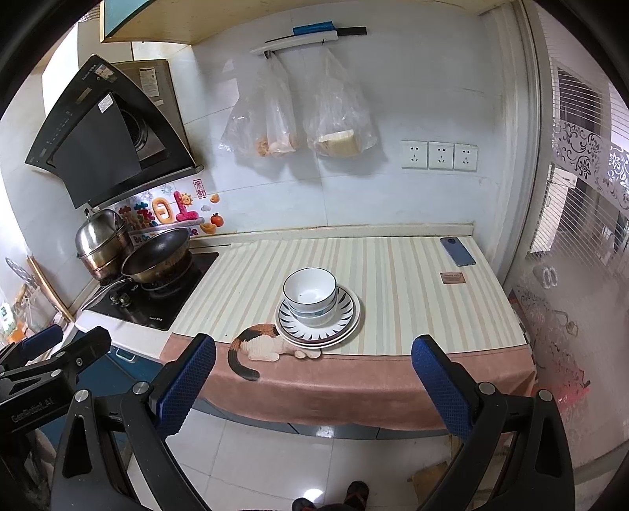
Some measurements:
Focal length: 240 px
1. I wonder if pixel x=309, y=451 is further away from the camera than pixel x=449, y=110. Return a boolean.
true
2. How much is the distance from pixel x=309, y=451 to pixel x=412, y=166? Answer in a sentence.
The vector from pixel x=309, y=451 to pixel x=412, y=166 has a length of 1.266 metres.
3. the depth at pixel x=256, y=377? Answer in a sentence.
Pixel x=256, y=377 lies at roughly 0.490 metres from the camera.
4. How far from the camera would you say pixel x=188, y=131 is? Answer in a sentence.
Pixel x=188, y=131 is at a depth of 0.686 metres.
